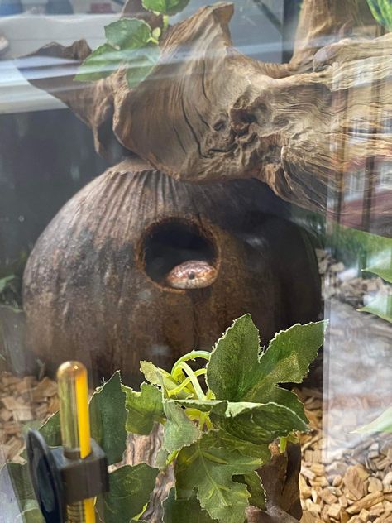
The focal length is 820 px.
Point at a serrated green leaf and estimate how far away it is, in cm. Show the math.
Location: (252, 419)
Edges: (174, 400), (307, 425)
Apparent span = √((307 - 174)² + (425 - 400)²) = 135 px
True span ≈ 6.0 cm
Distance from the camera = focal length · true span / apparent span = 820 · 6.0 / 135 = 36.4 cm
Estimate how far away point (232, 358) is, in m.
0.390
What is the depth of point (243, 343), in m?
0.389
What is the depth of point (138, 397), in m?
0.414
